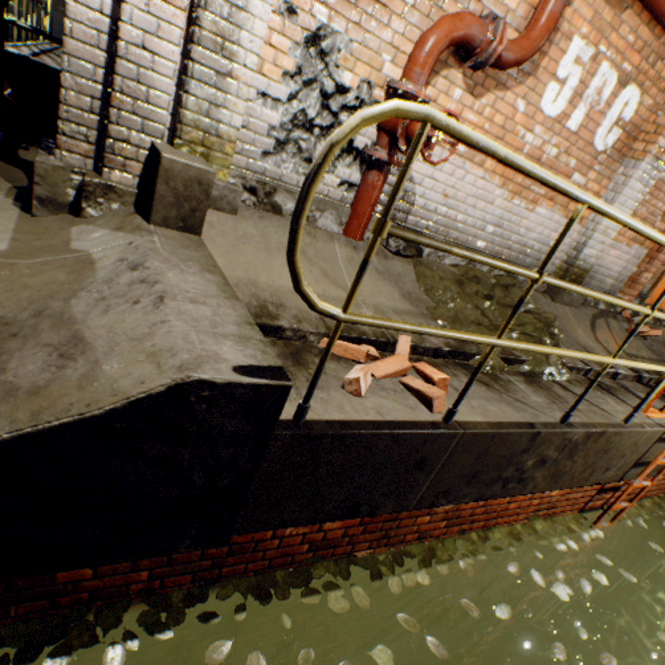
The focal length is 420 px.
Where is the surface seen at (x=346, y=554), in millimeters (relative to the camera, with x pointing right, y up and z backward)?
(93, -1532, -2810)

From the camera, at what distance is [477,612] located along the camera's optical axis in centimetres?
284

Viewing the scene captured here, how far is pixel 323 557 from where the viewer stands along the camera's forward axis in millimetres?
2696

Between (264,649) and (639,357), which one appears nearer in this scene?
(264,649)

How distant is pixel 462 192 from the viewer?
15.0 feet

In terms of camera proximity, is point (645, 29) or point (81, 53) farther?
point (645, 29)

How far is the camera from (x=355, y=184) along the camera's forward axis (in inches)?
157

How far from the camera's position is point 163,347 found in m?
1.60

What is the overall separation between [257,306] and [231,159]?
1277 millimetres

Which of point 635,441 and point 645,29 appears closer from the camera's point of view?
point 635,441

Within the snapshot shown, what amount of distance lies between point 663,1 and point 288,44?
3.59 meters

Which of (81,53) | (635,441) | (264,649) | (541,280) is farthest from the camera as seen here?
(635,441)

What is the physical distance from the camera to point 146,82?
9.29 ft

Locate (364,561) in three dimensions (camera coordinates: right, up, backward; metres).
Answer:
(0.22, -1.60, -2.86)

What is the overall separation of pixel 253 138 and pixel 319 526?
2.87 meters

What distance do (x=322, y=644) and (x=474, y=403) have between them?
255 cm

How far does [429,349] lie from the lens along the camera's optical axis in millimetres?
3317

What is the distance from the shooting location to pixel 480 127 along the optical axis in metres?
4.28

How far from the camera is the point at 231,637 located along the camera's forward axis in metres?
2.73

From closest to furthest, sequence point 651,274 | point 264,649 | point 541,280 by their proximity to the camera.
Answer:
point 541,280 < point 264,649 < point 651,274

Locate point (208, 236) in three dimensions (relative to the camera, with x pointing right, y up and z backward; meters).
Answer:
(-0.89, 0.68, -3.06)

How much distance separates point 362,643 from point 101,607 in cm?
294

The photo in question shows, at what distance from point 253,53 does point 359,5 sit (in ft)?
3.09
